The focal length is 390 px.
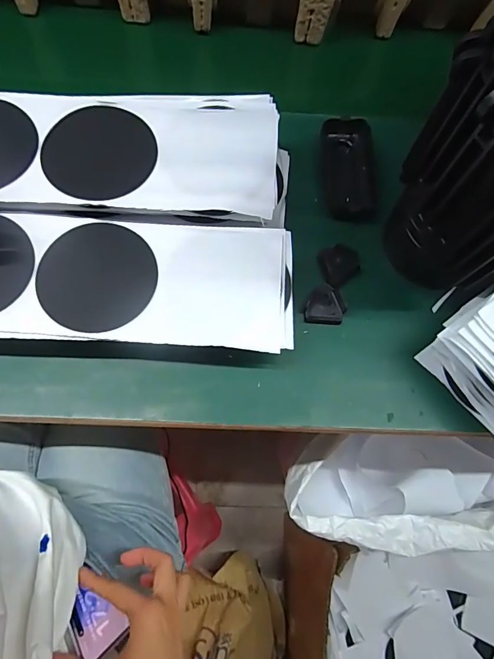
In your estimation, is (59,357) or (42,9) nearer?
(59,357)

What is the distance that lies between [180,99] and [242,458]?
81.9cm

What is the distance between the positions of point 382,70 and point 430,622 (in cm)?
91.8

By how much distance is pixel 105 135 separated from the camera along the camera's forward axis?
14.18 inches

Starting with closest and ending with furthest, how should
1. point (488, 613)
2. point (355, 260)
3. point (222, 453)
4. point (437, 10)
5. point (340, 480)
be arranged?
point (355, 260), point (437, 10), point (340, 480), point (488, 613), point (222, 453)

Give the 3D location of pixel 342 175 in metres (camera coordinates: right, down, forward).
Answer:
(0.102, -0.165, 0.420)

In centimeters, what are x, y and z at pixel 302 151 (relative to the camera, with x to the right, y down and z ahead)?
(6.1, -19.6, 43.4)

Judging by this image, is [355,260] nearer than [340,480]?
Yes

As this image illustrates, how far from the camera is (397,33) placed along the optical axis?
504mm

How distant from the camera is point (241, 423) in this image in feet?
1.121

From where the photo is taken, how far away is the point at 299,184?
0.416m

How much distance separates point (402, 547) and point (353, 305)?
0.374 metres

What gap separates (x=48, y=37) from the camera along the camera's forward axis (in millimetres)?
513

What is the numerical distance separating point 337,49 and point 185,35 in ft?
0.648

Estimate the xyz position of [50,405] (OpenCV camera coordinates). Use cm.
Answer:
(-17.1, 6.7, 34.3)

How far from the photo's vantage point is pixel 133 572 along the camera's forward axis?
367 millimetres

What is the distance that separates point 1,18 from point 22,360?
0.461 m

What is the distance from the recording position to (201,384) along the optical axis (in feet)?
1.150

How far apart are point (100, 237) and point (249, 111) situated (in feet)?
0.580

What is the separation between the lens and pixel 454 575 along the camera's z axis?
29.51 inches

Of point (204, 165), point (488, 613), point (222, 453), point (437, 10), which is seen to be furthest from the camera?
point (222, 453)

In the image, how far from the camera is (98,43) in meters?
0.510
